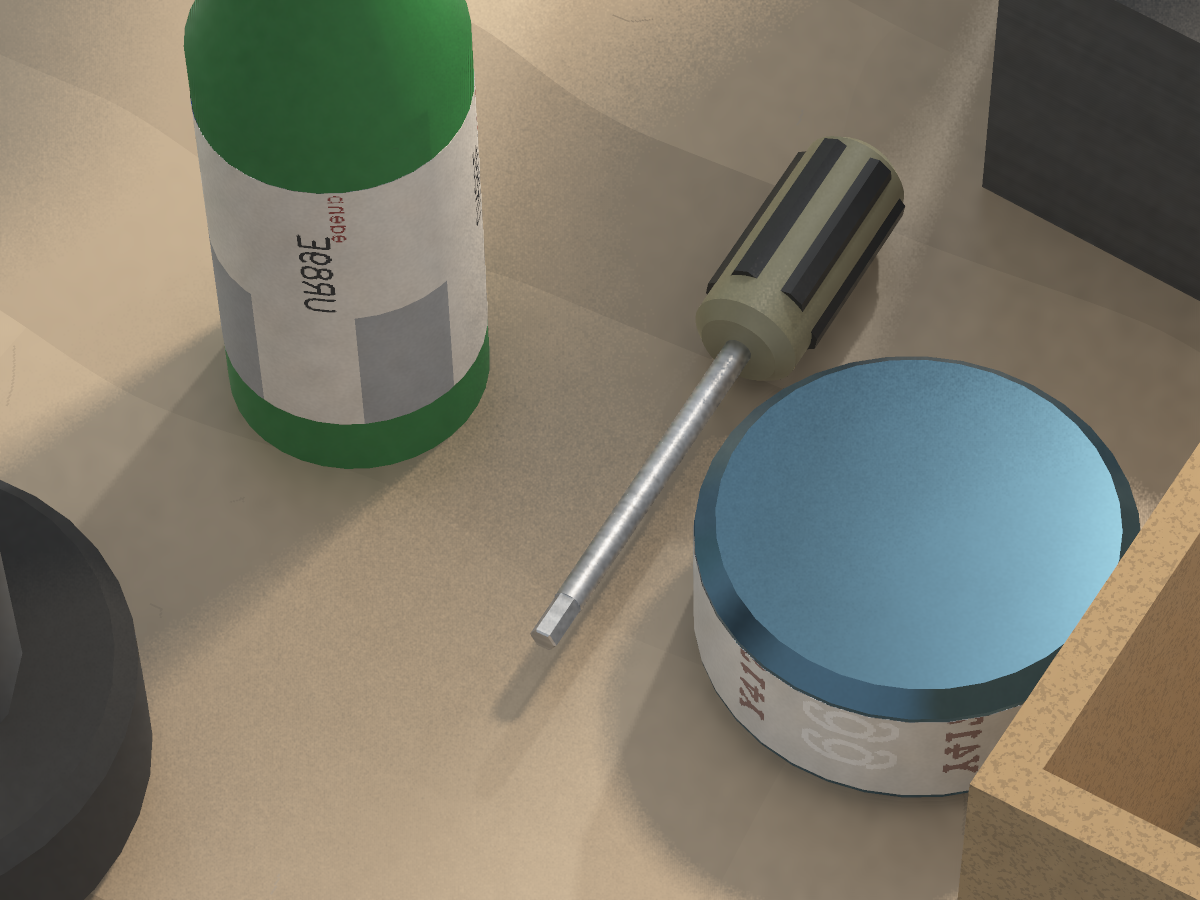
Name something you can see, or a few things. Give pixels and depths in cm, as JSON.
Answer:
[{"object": "can", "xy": [899, 565], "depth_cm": 80.1}]

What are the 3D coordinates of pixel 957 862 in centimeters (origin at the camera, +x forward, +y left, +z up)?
(80.3, -6.7, -7.8)

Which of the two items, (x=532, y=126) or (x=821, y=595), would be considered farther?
(x=532, y=126)

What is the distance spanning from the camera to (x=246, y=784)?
0.816 meters

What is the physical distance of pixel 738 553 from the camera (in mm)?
804

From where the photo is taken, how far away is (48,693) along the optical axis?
787 mm

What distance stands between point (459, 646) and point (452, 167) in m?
0.096

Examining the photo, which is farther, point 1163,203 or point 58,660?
point 1163,203

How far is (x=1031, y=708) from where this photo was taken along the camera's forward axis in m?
0.681

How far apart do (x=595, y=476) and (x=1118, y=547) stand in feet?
0.373

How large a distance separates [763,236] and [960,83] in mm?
80

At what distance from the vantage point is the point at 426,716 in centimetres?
82.4

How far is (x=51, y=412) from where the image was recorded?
2.854ft

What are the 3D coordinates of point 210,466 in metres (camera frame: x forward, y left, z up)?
(0.861, 0.079, -0.003)

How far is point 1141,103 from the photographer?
85.1 centimetres

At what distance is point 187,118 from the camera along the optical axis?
0.917 metres

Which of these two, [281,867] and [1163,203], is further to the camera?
[1163,203]

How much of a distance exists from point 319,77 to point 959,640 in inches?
6.19
